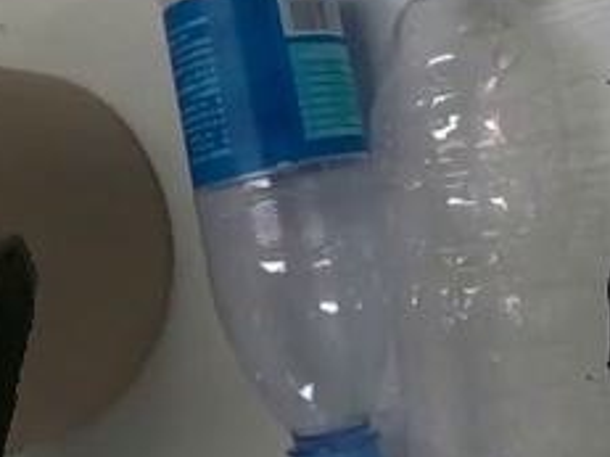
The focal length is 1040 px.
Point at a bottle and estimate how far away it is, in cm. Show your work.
Location: (260, 51)
Edge pixels: (197, 199), (374, 166)
Apparent size = √((374 - 197)² + (199 - 166)²) = 180 px
Real size ≈ 6.2 cm
Depth = focal length × real size / apparent size = 1040 × 6.2 / 180 = 35.8 cm
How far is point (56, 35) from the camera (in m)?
0.458
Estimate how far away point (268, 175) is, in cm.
34.4
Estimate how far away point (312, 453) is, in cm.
35.5
